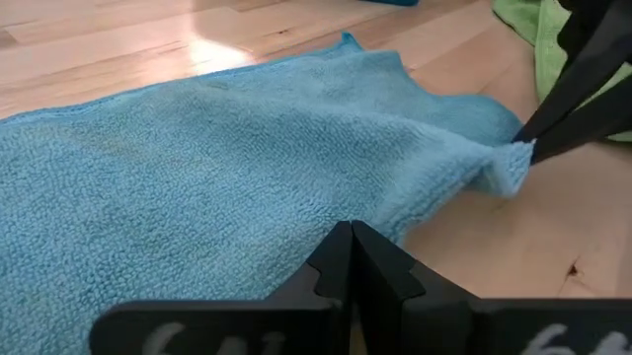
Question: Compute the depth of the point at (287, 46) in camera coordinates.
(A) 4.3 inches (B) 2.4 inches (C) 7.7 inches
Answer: (C) 7.7 inches

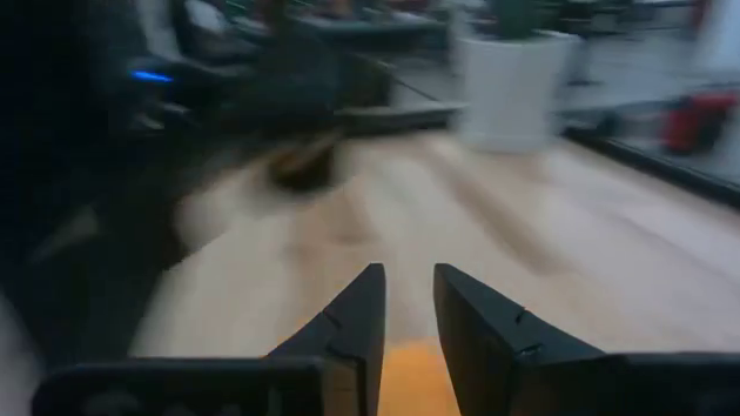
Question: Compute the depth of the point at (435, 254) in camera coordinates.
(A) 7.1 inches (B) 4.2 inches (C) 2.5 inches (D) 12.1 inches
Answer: (D) 12.1 inches

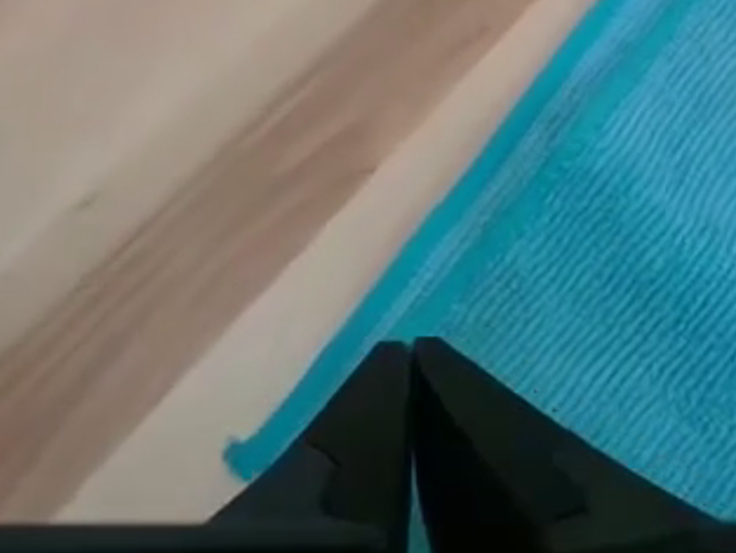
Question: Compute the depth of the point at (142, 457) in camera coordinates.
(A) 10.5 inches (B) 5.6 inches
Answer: (B) 5.6 inches

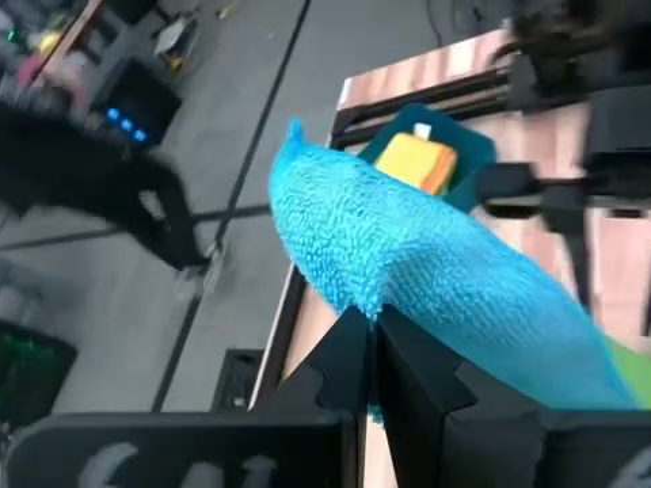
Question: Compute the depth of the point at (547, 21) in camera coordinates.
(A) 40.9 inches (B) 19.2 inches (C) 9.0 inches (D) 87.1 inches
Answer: (B) 19.2 inches

